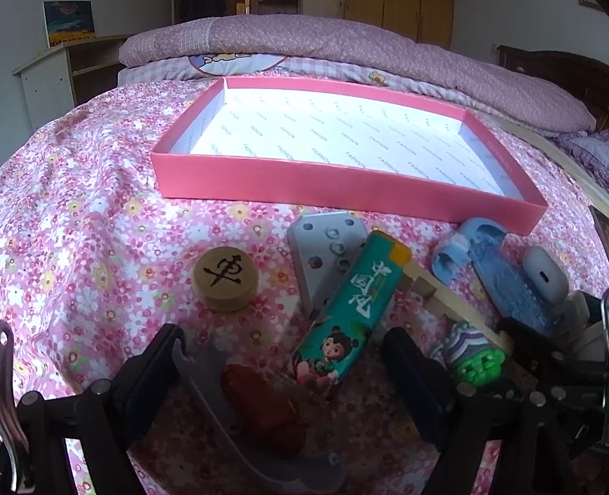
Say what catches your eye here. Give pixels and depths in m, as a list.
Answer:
- green lighter (351, 311): 0.110 m
- small green toy (474, 352): 0.100 m
- shallow pink box (340, 187): 0.155 m
- grey drilled plate (325, 244): 0.143 m
- folded pink quilt (340, 45): 0.630 m
- wooden strip (454, 302): 0.124 m

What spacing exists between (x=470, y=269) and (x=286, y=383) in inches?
4.92

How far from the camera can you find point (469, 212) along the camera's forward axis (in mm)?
162

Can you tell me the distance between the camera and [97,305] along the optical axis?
97mm

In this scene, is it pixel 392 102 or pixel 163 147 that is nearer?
pixel 163 147

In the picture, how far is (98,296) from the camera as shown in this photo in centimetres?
9.9

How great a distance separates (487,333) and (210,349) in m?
0.129

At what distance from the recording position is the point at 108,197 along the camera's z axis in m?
0.136

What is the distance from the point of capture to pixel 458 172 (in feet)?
0.721

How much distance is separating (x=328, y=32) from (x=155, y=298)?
32.58 inches

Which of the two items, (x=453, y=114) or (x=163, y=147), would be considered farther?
(x=453, y=114)

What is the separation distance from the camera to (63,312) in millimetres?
81

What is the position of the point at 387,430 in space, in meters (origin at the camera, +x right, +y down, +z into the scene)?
(0.035, 0.073, 0.093)

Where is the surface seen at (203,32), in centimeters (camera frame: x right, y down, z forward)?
(-26.3, -60.2, 57.5)

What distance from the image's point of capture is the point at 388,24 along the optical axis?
2110 mm

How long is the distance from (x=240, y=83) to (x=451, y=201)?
22.7cm

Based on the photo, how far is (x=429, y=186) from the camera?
147 mm

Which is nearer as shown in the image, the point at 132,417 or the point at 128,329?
the point at 132,417
